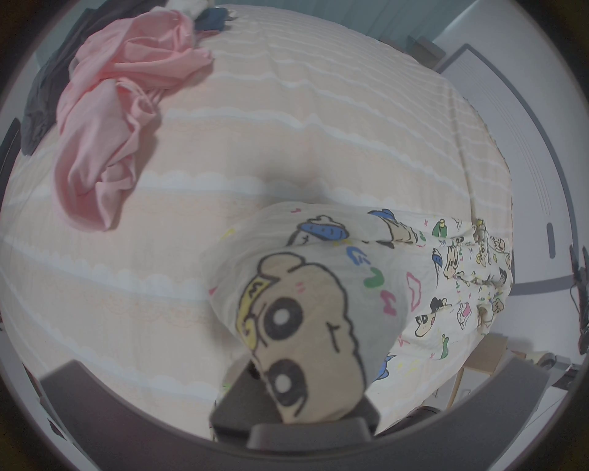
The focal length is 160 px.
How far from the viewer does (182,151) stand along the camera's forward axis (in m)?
0.106

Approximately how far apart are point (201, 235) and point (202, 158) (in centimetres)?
6.2

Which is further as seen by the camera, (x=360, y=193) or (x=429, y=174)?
(x=429, y=174)

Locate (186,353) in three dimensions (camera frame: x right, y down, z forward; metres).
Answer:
(-0.076, 0.083, 0.082)

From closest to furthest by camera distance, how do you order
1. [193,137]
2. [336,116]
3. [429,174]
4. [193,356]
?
1. [193,356]
2. [193,137]
3. [336,116]
4. [429,174]

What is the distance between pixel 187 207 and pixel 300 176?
90 mm

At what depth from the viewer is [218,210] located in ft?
0.348

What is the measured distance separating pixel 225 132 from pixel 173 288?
0.132 meters

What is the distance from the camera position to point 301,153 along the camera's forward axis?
0.131 metres

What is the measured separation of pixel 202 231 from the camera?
0.332 feet

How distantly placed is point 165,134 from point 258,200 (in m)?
0.112

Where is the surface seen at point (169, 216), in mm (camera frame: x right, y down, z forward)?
(-90, -14, 96)

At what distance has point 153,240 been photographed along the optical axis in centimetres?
9.1

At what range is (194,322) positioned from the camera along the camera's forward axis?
0.089 m

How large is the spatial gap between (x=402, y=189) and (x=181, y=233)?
0.220 metres

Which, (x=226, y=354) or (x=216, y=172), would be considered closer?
(x=226, y=354)

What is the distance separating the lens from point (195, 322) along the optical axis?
0.089 meters

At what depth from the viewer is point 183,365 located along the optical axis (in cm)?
7.9

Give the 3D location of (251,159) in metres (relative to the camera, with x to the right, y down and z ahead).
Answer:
(-0.034, -0.062, 0.119)

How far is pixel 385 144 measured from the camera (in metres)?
0.168

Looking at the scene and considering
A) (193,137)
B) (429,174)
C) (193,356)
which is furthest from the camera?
(429,174)

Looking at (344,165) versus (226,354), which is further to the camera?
(344,165)

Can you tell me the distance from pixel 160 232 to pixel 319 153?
14.5 centimetres
